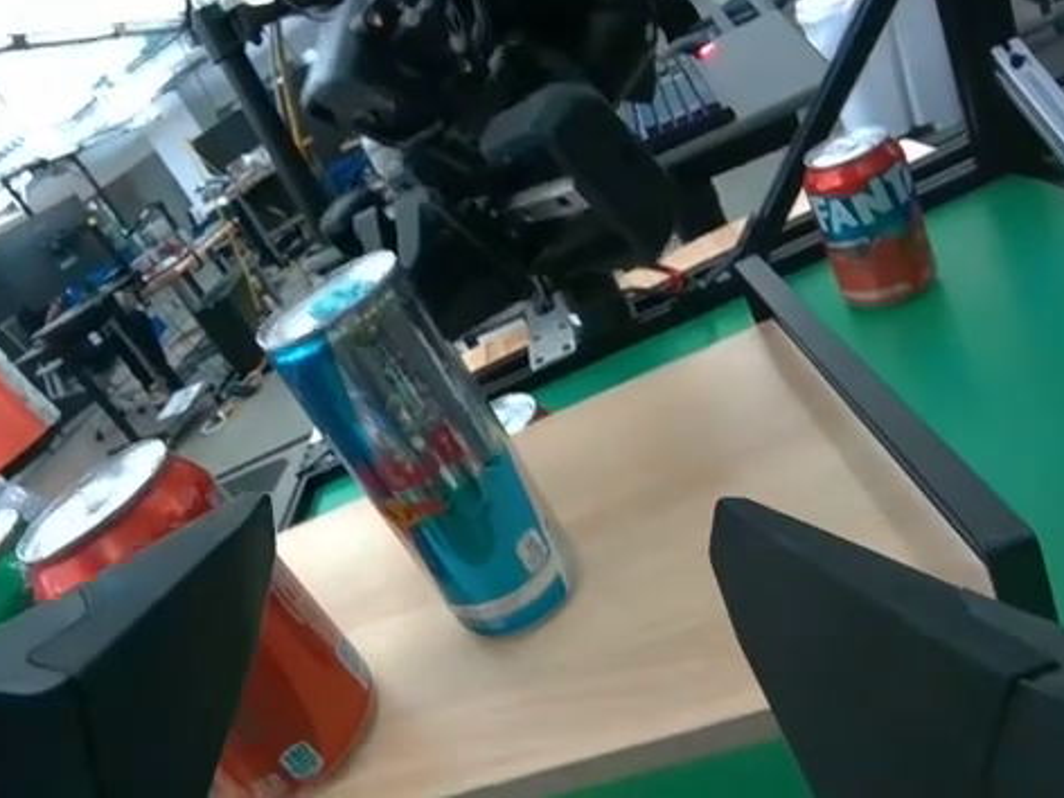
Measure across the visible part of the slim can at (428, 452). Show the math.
Physical size: about 4.9 cm
Endpoints: (366, 493), (493, 410)
Apparent size = sqrt((493 - 366)^2 + (493 - 410)^2) = 152 px
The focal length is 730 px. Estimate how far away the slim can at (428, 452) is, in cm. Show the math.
Distance = focal length * physical size / apparent size = 730 * 4.9 / 152 = 23.5 cm
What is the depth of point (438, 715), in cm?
24.7
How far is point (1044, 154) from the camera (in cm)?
58.3
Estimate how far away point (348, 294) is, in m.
0.224
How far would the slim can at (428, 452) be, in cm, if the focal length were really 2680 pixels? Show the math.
Distance = focal length * physical size / apparent size = 2680 * 4.9 / 152 = 86.4 cm
